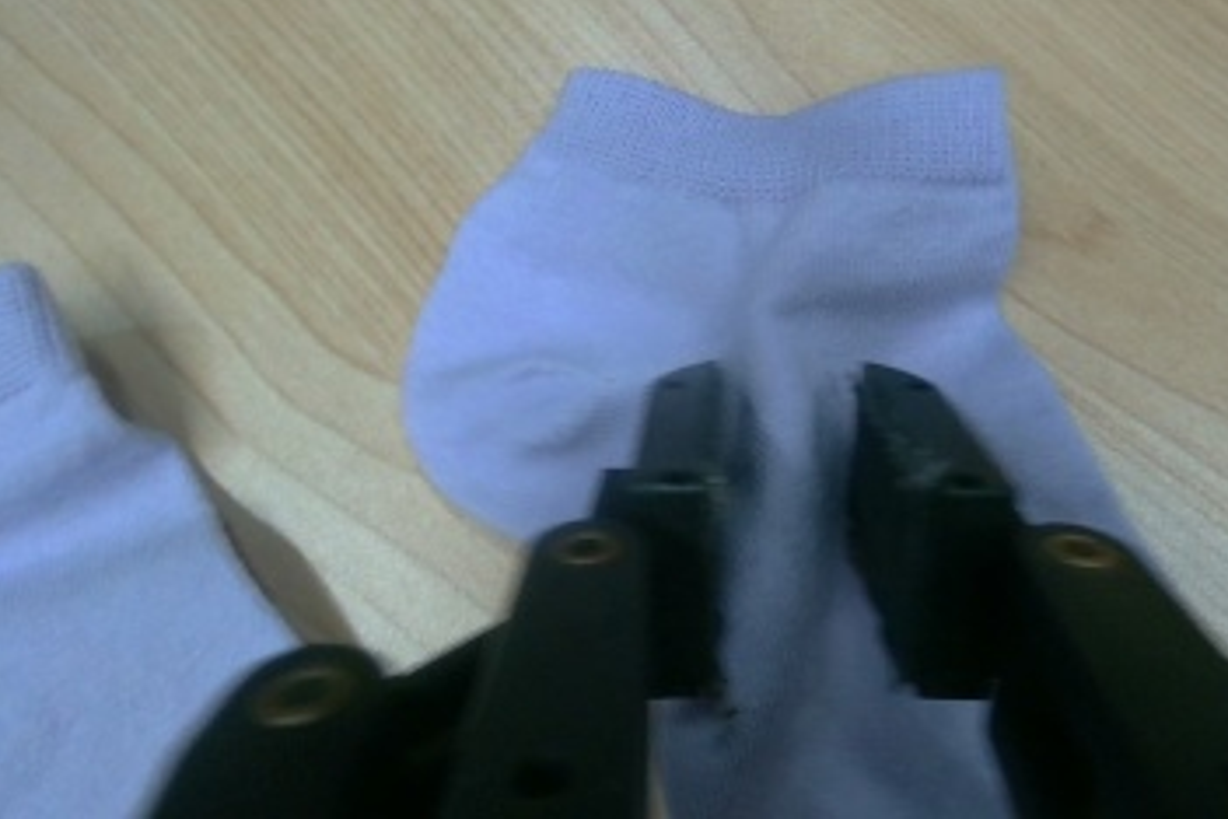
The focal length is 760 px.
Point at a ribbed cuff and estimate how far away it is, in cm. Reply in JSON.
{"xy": [911, 127], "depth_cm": 10.2}
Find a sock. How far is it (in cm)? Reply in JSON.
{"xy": [124, 621], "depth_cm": 10.2}
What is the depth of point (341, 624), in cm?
10.8
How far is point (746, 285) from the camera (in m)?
0.102
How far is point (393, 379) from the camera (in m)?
0.116
